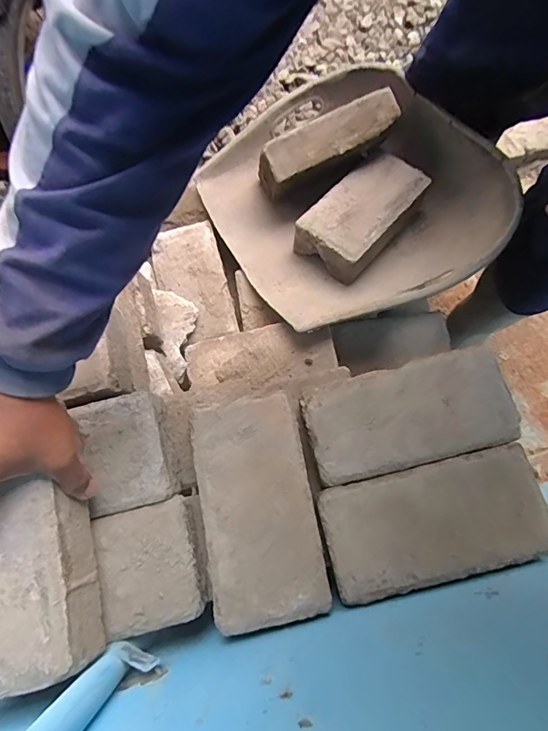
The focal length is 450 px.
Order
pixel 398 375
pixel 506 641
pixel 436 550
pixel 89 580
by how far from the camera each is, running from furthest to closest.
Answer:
pixel 398 375, pixel 436 550, pixel 89 580, pixel 506 641

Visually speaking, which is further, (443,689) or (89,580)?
(89,580)

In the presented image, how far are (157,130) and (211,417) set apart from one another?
0.256m

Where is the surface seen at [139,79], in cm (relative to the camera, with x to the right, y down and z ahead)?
(-6.9, -14.8, 23.1)

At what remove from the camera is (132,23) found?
0.223 m

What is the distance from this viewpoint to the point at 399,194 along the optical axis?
0.671m

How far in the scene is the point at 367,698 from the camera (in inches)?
9.76

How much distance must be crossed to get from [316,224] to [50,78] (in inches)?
17.25

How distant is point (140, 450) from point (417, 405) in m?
0.274

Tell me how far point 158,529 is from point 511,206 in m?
0.597

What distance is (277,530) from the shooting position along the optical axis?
1.349 feet

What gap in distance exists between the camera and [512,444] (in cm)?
43.5

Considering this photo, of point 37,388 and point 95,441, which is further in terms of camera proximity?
point 95,441

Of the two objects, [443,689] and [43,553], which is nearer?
[443,689]

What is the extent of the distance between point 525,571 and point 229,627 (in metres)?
0.269

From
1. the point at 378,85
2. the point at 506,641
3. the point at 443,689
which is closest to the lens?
the point at 443,689

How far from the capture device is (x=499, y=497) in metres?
0.419

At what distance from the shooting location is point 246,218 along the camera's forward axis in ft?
2.386

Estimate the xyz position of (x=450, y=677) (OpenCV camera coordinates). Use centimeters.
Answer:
(9.9, 17.4, 24.9)

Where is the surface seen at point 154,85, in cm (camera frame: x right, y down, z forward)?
(-6.3, -14.8, 23.6)

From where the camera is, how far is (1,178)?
3.478 ft

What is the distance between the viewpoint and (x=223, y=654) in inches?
15.19

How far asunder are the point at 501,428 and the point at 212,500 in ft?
0.948
